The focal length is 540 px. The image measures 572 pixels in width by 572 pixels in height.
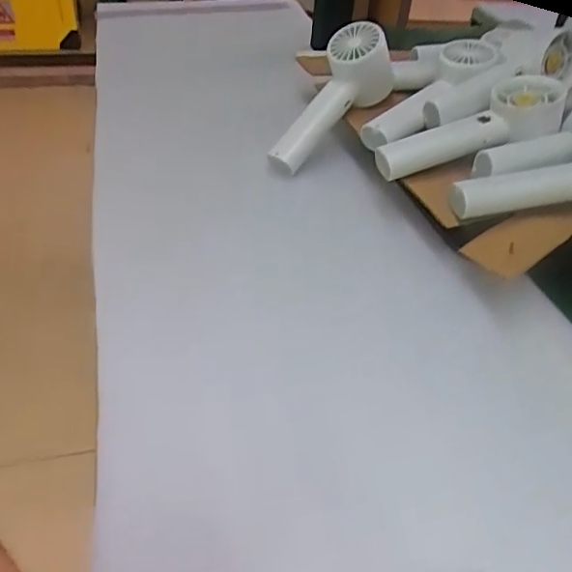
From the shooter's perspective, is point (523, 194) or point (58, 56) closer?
point (523, 194)

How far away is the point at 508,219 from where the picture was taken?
1.337ft

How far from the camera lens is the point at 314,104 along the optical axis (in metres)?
0.548

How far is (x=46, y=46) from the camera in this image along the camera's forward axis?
1.606 metres

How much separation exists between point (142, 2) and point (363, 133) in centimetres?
57.5

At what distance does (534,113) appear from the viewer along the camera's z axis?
0.454 m

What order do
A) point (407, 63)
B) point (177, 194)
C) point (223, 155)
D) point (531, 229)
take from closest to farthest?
point (531, 229) < point (407, 63) < point (223, 155) < point (177, 194)

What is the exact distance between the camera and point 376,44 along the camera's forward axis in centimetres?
52.1

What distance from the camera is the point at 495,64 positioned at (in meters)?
0.510

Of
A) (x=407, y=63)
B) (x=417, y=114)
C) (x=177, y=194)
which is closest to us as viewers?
(x=417, y=114)

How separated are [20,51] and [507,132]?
168.7cm

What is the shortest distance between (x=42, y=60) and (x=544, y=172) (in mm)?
1737

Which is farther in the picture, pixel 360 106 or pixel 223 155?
pixel 223 155

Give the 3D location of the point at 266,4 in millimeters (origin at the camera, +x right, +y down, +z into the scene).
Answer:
(-34, -478, 910)

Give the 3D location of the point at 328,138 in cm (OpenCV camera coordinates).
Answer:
(4.3, -14.9, 54.2)

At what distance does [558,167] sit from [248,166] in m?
0.794

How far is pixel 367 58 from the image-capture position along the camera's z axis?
52.2 cm

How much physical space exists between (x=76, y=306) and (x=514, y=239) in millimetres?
1754

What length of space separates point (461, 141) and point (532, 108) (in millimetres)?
65

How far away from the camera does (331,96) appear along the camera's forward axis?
1.741ft

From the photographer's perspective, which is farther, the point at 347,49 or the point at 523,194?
the point at 347,49

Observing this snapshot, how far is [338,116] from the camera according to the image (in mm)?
538

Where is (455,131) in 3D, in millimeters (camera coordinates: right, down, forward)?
(146, -132, 461)
